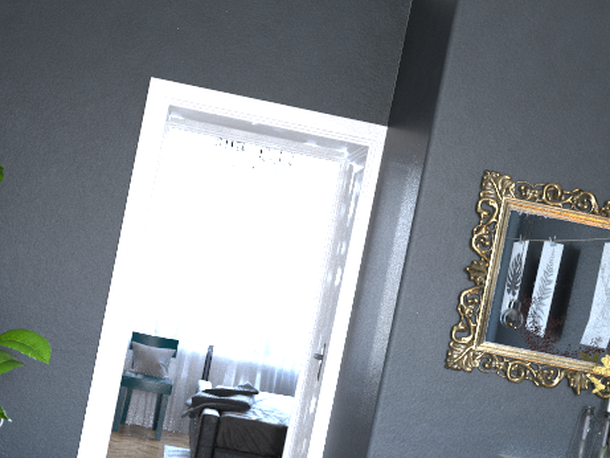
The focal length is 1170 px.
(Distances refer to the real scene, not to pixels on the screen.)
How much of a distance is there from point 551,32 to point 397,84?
1127 millimetres

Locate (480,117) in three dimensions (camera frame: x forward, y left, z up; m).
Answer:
(4.54, -0.67, 0.42)

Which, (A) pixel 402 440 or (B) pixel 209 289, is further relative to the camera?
(B) pixel 209 289

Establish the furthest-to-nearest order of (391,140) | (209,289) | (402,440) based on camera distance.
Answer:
(209,289) > (391,140) > (402,440)

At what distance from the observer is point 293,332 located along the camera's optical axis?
10.1 metres

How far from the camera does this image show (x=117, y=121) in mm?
5520

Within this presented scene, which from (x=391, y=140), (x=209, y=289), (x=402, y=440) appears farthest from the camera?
(x=209, y=289)

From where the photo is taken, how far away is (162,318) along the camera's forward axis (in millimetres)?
9990

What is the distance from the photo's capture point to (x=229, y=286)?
33.1 feet

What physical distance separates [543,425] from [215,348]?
581 cm

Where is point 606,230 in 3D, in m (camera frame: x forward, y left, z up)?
(4.56, -1.16, -0.01)

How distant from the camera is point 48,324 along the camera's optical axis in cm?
546

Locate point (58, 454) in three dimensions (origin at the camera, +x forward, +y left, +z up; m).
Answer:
(5.45, 1.16, -1.06)

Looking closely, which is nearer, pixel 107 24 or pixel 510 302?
pixel 510 302

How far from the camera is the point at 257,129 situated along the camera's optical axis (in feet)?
20.6

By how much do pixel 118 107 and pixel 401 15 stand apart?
142cm

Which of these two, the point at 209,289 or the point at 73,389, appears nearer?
the point at 73,389

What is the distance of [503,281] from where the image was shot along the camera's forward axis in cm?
451

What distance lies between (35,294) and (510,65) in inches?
95.4

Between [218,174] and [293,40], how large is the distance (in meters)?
4.53

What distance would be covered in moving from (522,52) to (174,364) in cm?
608

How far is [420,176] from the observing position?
4552 mm

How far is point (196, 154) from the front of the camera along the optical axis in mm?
10101
